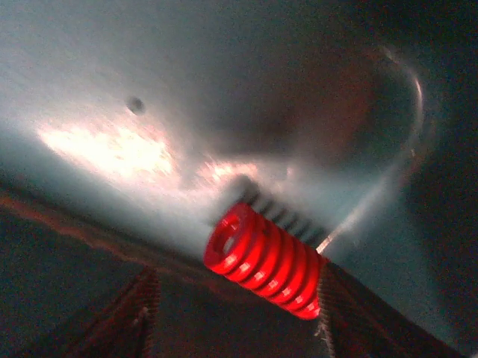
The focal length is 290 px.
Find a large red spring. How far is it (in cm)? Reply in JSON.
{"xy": [249, 250], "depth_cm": 11.2}
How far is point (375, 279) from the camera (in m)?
0.12
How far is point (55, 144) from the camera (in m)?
0.12
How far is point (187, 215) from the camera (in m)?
0.13
